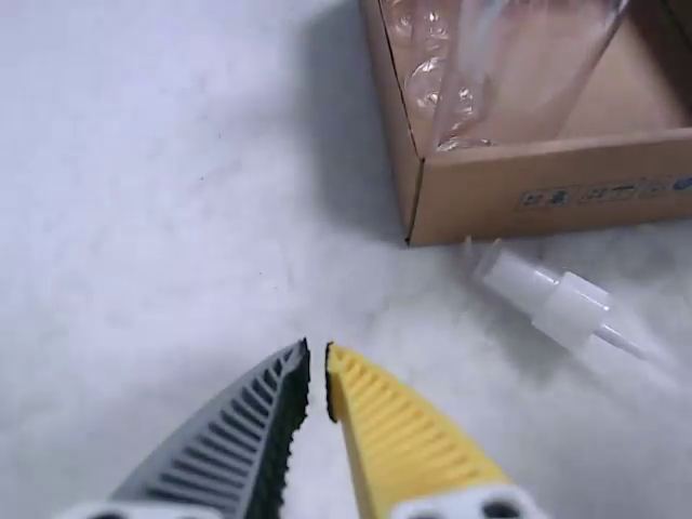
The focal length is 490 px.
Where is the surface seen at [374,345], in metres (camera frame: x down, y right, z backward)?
(0.029, 0.009, -0.169)

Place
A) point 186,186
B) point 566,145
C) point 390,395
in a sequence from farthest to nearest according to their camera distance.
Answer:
point 186,186 > point 566,145 > point 390,395

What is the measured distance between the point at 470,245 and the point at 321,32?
0.131 metres

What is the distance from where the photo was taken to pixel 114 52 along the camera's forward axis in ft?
0.759

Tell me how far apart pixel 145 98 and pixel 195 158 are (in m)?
0.042

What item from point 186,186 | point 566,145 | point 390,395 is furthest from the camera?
point 186,186

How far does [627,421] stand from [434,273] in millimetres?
79

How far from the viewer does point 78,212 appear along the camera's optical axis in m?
0.193

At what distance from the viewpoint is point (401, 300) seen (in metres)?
0.177

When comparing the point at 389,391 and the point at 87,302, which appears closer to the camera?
the point at 389,391

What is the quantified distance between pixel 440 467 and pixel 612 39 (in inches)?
8.92

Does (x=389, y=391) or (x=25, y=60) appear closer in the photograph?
(x=389, y=391)

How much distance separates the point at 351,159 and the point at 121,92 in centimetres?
11.0

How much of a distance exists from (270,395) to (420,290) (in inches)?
3.44

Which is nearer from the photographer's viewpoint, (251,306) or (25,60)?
(251,306)

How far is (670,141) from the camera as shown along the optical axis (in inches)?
5.77

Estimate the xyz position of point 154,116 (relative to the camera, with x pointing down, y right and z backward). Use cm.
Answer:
(-6.3, -8.5, -21.4)

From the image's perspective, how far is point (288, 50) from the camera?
23.2 cm

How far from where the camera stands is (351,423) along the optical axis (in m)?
0.100

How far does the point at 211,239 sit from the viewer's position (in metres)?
0.187

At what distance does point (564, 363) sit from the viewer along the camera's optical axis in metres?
0.166

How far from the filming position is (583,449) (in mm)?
155

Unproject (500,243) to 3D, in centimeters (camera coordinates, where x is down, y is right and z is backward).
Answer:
(-0.7, 5.8, -18.6)
